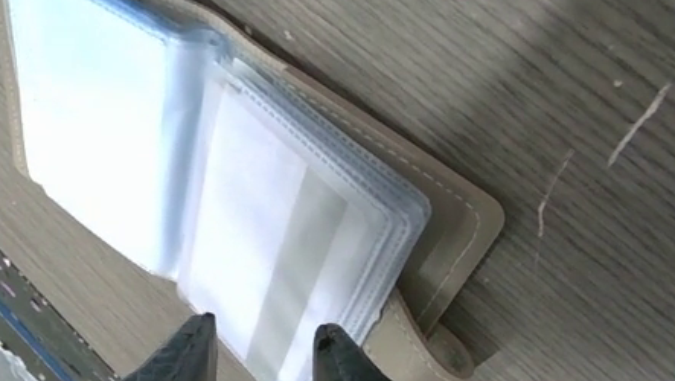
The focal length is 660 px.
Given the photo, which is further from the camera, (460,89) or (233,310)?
(233,310)

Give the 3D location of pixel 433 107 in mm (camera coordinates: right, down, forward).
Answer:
(19, -16, 136)

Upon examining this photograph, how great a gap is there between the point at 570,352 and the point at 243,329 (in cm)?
9.3

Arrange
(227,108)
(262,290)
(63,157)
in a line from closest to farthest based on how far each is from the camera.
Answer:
(227,108)
(262,290)
(63,157)

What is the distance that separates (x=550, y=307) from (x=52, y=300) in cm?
26.6

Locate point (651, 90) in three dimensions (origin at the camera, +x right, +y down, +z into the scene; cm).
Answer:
(4.9, -1.5, 11.1)

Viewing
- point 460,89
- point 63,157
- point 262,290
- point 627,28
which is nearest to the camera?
point 627,28

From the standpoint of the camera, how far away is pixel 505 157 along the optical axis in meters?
0.13

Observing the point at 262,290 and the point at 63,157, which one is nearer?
the point at 262,290

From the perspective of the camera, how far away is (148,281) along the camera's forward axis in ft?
0.81

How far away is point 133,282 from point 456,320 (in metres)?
0.15

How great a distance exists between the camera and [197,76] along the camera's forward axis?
0.16 metres

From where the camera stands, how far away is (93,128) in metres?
0.19

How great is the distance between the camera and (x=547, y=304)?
0.466 ft

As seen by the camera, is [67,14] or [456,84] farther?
[67,14]

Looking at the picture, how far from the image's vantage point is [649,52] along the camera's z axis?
0.355 feet

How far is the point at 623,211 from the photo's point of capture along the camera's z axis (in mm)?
123

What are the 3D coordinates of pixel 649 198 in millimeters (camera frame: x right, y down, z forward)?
(53, 2, 119)

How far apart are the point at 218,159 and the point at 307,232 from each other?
0.03 metres

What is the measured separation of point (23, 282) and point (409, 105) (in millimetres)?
277

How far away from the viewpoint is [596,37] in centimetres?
11.2

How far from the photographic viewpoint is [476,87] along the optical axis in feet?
0.42

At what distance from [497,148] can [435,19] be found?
2.7cm
